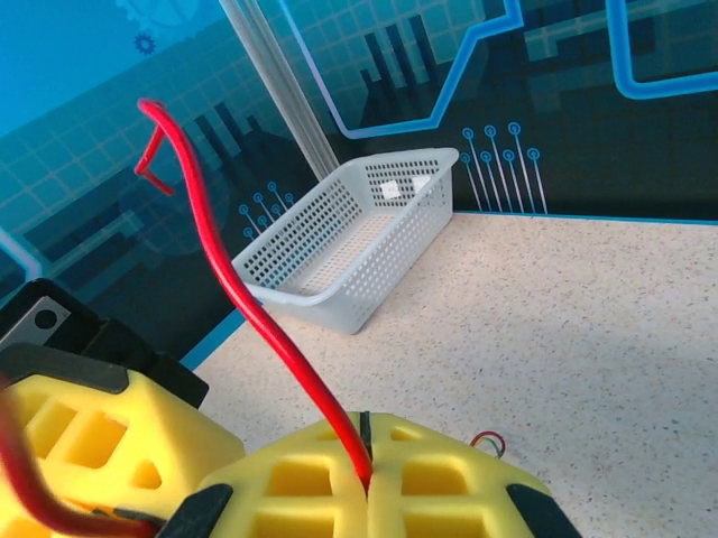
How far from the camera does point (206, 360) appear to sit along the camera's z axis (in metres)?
0.706

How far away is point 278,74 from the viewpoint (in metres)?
0.790

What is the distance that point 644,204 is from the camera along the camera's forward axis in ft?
1.757

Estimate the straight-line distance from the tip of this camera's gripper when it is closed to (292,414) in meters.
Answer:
0.464

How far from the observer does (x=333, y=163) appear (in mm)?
886

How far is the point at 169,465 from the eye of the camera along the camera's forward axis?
7.9 cm

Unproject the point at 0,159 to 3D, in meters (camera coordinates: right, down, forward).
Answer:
(-0.473, -0.150, 0.571)

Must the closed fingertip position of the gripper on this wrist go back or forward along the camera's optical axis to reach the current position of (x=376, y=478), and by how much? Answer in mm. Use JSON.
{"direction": "back", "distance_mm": 28}

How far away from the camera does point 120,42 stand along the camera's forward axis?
0.642 meters

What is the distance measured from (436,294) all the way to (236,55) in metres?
0.541

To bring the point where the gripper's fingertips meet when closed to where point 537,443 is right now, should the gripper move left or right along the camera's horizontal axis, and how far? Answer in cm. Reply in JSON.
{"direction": "right", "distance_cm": 15.1}

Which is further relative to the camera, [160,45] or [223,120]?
[223,120]

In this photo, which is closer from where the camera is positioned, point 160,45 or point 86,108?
point 86,108

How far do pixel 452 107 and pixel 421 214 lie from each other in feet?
0.528

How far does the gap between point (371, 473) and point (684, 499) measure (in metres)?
0.347

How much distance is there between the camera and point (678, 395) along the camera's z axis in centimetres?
35.5

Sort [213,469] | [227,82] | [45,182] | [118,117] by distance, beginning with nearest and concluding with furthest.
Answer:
[213,469] < [45,182] < [118,117] < [227,82]

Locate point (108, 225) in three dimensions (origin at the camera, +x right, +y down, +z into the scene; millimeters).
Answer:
(-384, -73, 663)

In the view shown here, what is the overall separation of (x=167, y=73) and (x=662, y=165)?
70.3 centimetres

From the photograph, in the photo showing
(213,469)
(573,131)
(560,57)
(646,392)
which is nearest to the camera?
(213,469)

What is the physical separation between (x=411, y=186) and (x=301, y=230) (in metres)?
0.204

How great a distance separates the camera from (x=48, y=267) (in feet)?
2.032

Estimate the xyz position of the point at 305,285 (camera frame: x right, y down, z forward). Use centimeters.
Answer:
(-9.3, 2.0, 75.0)

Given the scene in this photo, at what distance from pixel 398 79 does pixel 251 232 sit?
37.7 centimetres

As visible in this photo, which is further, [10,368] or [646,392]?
[646,392]

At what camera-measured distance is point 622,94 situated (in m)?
0.471

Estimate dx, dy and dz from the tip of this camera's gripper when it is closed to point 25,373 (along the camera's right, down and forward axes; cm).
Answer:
(-8.0, -1.1, 0.9)
